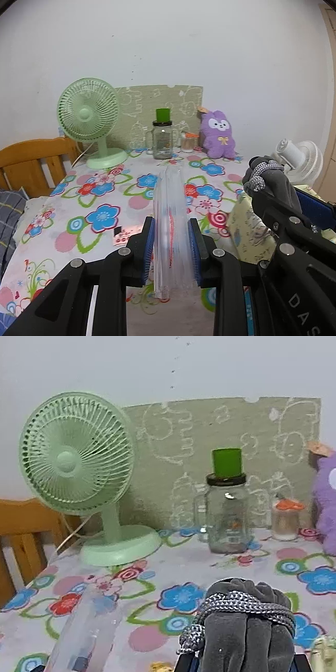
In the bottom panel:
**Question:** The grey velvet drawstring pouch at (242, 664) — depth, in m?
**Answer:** approximately 0.095 metres

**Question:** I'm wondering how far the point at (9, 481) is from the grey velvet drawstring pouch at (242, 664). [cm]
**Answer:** approximately 89.8 centimetres

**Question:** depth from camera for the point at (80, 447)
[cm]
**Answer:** approximately 53.0 centimetres

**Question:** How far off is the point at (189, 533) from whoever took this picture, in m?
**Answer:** approximately 0.731 metres

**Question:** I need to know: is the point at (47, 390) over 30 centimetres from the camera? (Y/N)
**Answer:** Y

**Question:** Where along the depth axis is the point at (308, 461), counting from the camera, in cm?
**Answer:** approximately 66.0 centimetres

